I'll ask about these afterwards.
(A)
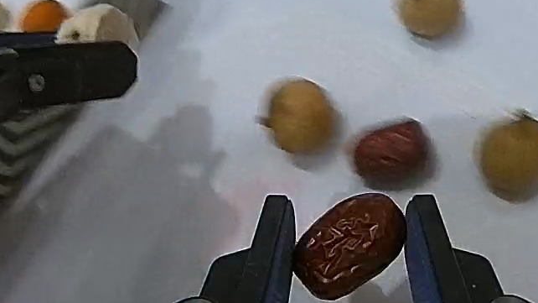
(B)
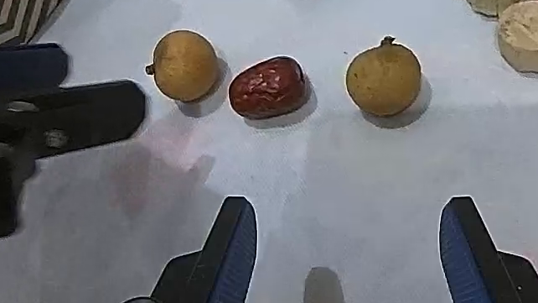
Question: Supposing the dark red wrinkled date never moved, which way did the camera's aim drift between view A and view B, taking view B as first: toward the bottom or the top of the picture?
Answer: The top.

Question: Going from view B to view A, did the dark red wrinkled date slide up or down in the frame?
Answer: Down.

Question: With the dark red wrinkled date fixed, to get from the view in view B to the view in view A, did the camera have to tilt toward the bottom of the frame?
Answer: No.

